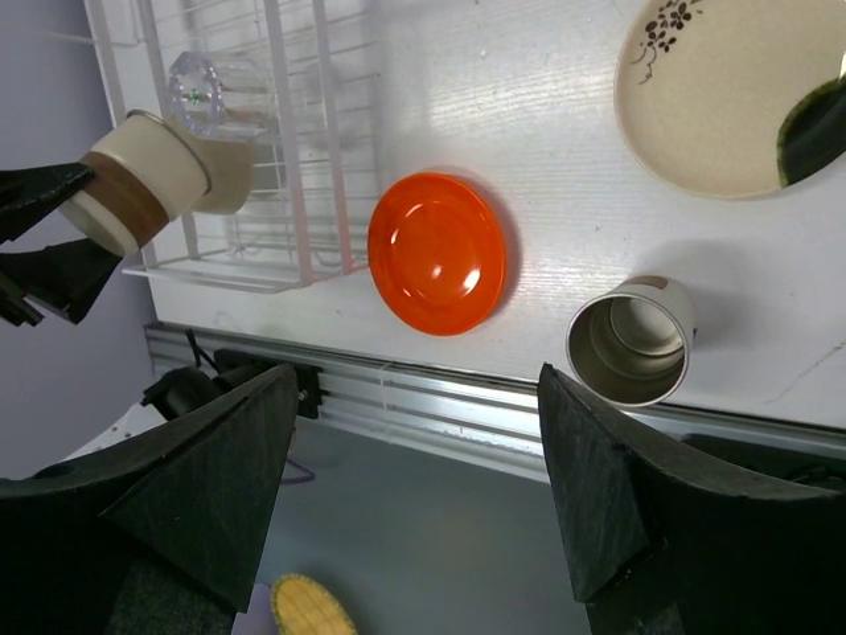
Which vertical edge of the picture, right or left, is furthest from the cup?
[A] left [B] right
[A]
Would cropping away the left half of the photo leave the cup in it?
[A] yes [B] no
[A]
